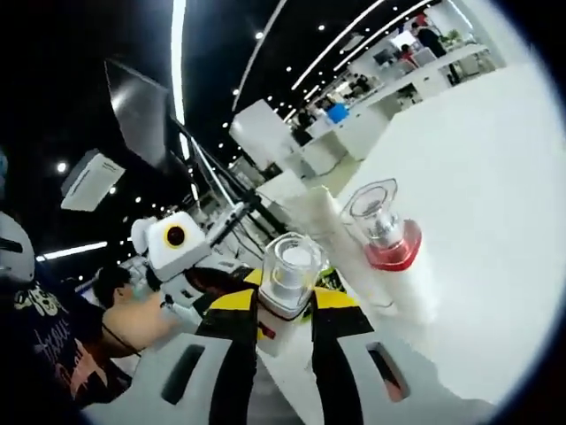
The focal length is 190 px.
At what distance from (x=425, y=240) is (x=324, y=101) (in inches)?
222.84

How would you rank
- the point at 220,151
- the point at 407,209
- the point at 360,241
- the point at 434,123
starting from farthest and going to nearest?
the point at 220,151 > the point at 434,123 > the point at 407,209 > the point at 360,241

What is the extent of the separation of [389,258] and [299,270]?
6.1cm

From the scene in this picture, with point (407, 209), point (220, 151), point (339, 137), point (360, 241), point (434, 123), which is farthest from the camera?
point (220, 151)

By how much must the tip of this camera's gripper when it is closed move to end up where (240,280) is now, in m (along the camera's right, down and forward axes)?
(-0.053, 0.011, 0.035)

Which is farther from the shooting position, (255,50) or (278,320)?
(255,50)

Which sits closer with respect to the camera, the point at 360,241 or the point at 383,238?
the point at 383,238

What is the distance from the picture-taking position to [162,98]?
35.2 centimetres

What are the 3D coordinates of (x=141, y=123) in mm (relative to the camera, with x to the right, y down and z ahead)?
(-521, -311, 474)

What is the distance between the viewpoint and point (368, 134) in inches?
95.37

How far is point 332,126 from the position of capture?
9.136ft

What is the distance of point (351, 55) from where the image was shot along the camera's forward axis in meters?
3.76

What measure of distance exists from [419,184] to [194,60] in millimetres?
3199

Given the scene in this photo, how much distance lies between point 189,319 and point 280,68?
5.10 meters

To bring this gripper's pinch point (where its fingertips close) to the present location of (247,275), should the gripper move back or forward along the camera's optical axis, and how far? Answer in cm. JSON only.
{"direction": "forward", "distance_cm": 3.8}

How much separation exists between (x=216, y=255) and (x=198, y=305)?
0.284ft

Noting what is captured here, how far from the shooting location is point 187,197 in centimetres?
440.6

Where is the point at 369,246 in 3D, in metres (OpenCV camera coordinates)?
(0.060, 0.027, 0.121)

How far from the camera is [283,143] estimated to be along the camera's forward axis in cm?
449.7

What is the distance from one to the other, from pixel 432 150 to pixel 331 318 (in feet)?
1.62

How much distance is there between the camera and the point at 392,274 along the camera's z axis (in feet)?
0.35

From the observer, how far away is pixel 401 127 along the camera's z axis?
24.68 inches

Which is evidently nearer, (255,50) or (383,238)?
(383,238)

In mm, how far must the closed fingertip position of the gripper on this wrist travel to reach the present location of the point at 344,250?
46

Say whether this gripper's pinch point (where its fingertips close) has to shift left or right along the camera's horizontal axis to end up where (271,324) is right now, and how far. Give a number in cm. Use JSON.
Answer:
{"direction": "left", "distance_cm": 2.0}

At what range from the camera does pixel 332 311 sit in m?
0.08

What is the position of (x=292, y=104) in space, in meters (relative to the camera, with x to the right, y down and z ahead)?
(0.226, -3.160, 4.989)
